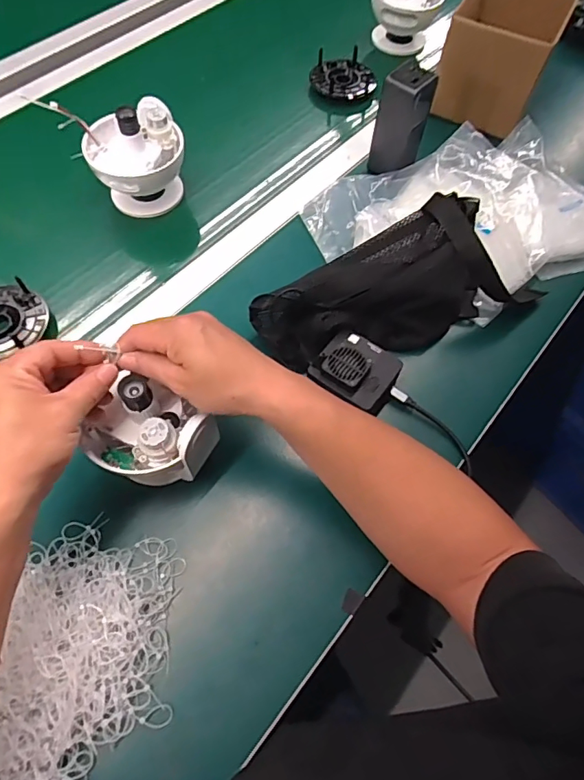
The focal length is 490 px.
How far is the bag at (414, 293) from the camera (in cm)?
52.4
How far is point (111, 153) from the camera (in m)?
0.547
